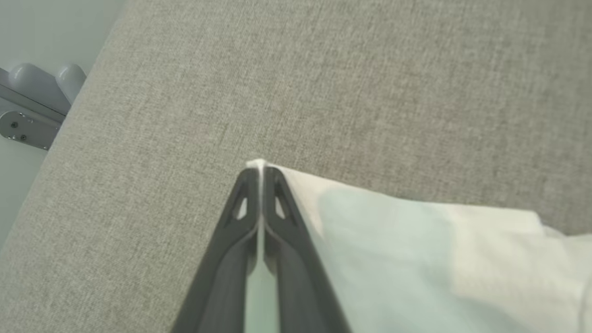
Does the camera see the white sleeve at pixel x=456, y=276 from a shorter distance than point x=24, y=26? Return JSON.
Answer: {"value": true}
